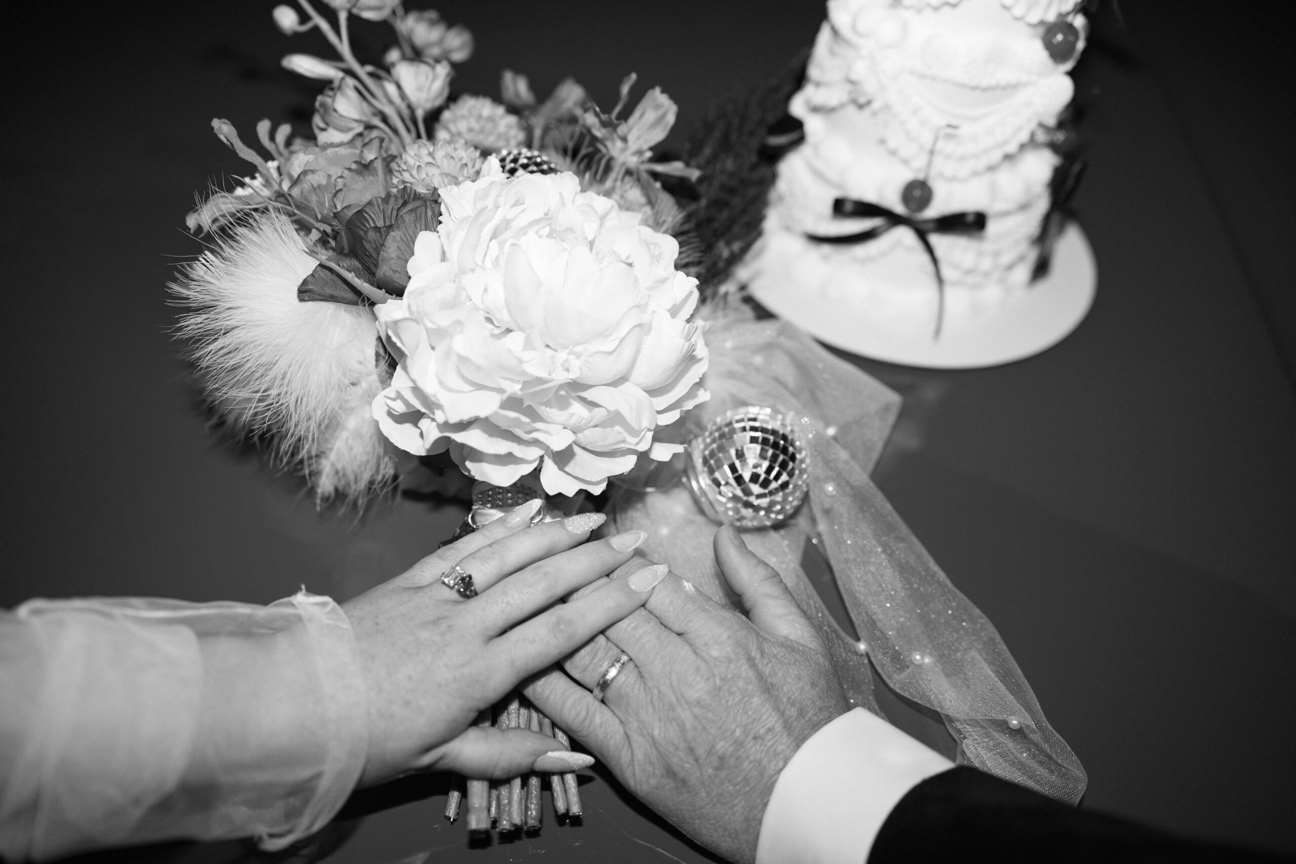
Find the real distance, not the image one, between the point at (210, 737) and the white cake stand at (963, 336). Use a full sentence.
=> As the crow flies, the point at (210, 737) to the white cake stand at (963, 336) is 59.1 cm.
Find the real distance, not the image one, between the white peony flower at (539, 335) and the black bow on cake at (913, 226). Use a full sentence.
=> As the crow flies, the white peony flower at (539, 335) to the black bow on cake at (913, 226) is 34.8 cm.
Find the real distance, not the image one, between the mirrored disco ball at (749, 467) and the point at (987, 532). Use a full sentence.
=> As the crow flies, the mirrored disco ball at (749, 467) to the point at (987, 532) is 18.9 cm.
Find the real distance, not the image one, between the point at (1182, 306) and the point at (929, 484). Use a full sentence.
=> As the crow flies, the point at (1182, 306) to the point at (929, 484) is 29.4 cm.
If I'm looking through this camera, how far away is the black bow on cake at (913, 226)? Use a full sentence.
=> The camera sees the black bow on cake at (913, 226) at a depth of 88.6 cm.
Which one is closer up, the white peony flower at (539, 335) or the mirrored disco ball at (749, 467)? Use a full sentence.
=> Weighing the white peony flower at (539, 335) against the mirrored disco ball at (749, 467) for camera distance, the nearer is the white peony flower.
Estimate the distance from the camera to the white cake stand. Use a full sentence.
=> Looking through the camera, the white cake stand is about 95.2 cm away.
